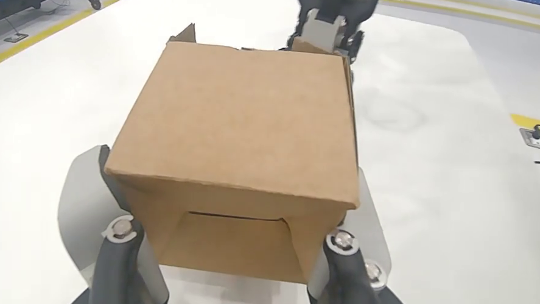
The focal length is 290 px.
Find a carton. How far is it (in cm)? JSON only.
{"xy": [237, 127], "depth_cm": 10.3}
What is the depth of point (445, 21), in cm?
217.2
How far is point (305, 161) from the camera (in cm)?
9.7
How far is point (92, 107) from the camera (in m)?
0.291
